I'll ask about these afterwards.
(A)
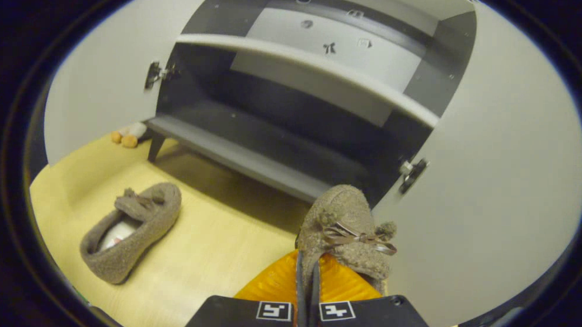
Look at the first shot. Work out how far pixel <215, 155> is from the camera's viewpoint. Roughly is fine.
0.27 m.
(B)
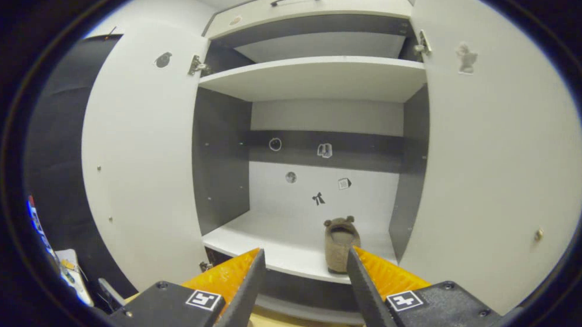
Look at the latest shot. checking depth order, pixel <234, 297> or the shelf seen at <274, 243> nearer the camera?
Pixel <234, 297>.
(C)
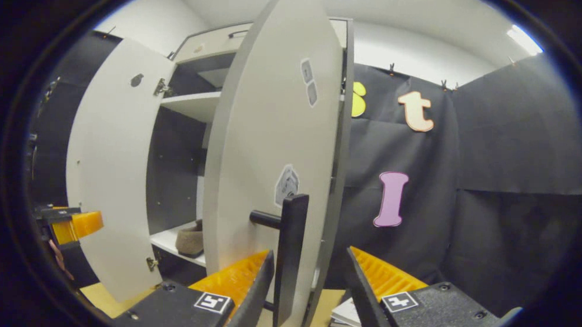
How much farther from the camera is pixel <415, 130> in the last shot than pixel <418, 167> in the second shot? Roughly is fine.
0.39 m.
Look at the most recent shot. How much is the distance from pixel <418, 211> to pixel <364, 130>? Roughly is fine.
0.49 m.
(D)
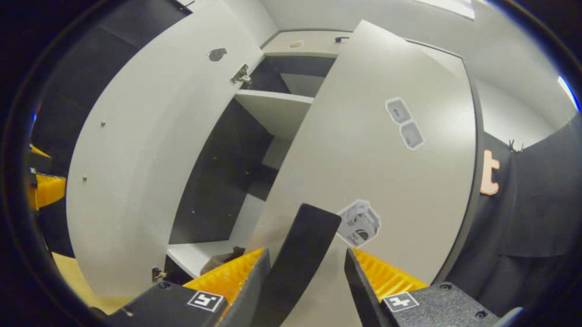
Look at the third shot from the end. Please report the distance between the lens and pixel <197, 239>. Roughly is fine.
0.40 m.
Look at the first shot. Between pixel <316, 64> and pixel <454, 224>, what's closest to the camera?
Pixel <454, 224>.
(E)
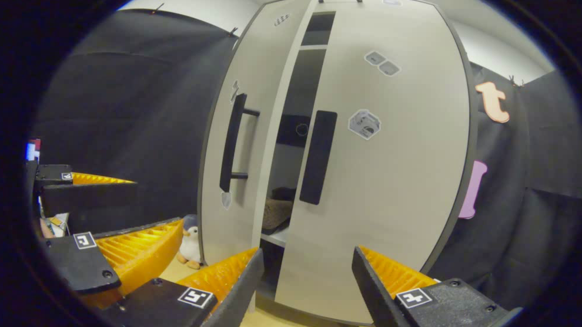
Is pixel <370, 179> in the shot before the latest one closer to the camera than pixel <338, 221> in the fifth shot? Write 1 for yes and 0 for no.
1
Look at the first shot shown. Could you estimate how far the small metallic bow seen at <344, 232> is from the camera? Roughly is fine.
0.13 m.
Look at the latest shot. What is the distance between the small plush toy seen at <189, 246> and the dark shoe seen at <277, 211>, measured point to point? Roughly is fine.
0.42 m.
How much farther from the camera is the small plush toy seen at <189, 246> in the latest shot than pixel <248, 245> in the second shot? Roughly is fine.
0.11 m.
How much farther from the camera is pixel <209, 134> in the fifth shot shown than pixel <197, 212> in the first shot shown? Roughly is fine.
0.12 m.
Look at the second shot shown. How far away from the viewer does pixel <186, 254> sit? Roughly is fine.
0.36 m.
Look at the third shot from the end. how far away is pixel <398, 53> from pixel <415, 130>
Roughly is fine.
0.54 m.
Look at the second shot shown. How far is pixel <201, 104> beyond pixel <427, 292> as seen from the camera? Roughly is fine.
0.36 m.
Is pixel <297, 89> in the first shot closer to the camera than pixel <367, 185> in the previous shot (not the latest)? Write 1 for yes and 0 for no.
0
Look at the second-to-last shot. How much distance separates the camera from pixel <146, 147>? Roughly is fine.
0.26 m.
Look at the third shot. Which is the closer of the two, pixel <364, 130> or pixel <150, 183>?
Pixel <150, 183>.
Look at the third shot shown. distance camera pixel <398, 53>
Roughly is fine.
0.74 m.
